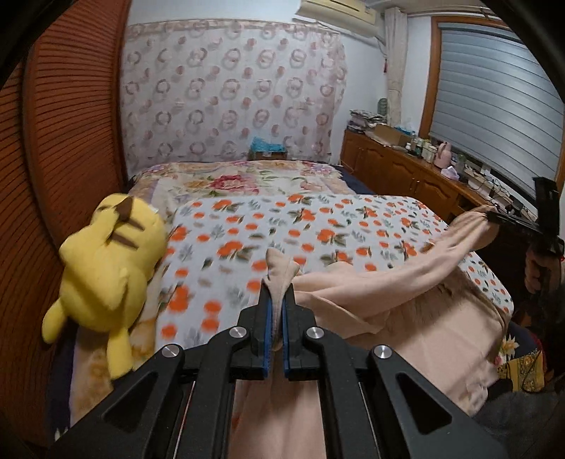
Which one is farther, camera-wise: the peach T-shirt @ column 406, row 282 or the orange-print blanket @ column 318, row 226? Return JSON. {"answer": "orange-print blanket"}
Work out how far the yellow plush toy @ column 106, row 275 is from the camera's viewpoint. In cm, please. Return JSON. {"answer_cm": 31.1}
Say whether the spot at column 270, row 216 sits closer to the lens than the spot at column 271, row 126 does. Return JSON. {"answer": true}
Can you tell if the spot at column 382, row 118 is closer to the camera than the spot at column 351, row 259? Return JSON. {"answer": false}
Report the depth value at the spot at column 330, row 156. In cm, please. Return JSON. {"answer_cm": 226.2}
